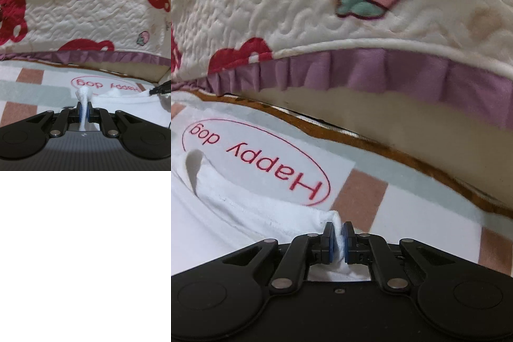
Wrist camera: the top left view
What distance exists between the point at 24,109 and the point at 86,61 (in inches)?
10.10

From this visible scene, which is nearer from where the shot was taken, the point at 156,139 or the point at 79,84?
the point at 156,139

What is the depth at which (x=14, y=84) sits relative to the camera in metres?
0.190

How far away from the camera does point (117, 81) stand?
35.2cm

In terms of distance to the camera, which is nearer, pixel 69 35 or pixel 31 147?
pixel 31 147

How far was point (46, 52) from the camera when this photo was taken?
11.45 inches

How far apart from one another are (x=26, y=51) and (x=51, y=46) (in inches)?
3.59

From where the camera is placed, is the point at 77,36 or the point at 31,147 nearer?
the point at 31,147

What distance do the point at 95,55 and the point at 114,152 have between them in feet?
1.054

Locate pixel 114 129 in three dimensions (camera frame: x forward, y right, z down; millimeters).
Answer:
(65, 22, 32)

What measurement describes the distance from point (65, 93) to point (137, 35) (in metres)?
0.331

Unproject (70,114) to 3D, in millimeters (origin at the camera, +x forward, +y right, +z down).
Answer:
(99, -16, 30)

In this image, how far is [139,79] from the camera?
448 mm

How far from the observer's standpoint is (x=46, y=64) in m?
0.295

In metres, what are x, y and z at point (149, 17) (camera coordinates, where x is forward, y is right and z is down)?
(0.257, 0.261, -0.269)

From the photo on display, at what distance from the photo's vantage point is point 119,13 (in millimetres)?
245

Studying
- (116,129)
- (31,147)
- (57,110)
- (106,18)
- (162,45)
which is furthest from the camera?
(162,45)

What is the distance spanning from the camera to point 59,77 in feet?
0.874

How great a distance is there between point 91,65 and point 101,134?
318 mm

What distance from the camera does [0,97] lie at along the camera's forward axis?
14.7 centimetres

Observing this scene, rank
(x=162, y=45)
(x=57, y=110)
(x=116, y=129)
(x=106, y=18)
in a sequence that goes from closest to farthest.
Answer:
(x=116, y=129), (x=57, y=110), (x=106, y=18), (x=162, y=45)

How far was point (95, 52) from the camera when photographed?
324mm

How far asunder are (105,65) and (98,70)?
3.4 cm
